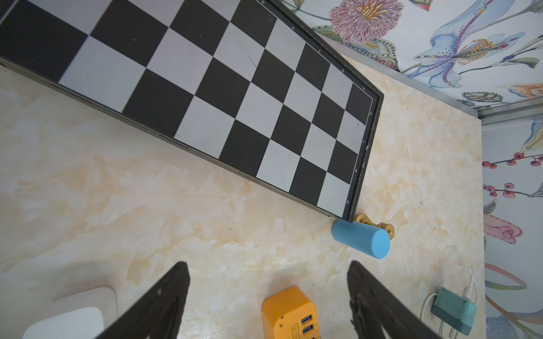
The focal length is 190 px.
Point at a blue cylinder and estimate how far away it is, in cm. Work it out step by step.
Position in the image: (361, 239)
Opposite edges: (356, 249), (366, 223)
Size in pixels = sqrt((366 - 356)**2 + (249 - 223)**2) = 28 px
True size ~ 3.0 cm
Depth = focal length * true size / size in pixels = 190 * 3.0 / 28 = 20.4 cm
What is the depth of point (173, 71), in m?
0.145
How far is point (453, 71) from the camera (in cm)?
33.3
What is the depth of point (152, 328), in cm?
6.7
